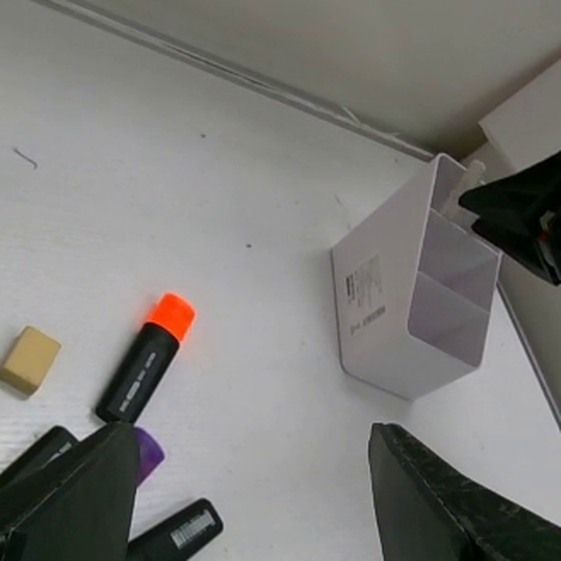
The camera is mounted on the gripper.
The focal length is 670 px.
left or right the green marker at pixel (176, 539)	left
the beige eraser at pixel (28, 362) side relative to gripper (left/right)	left
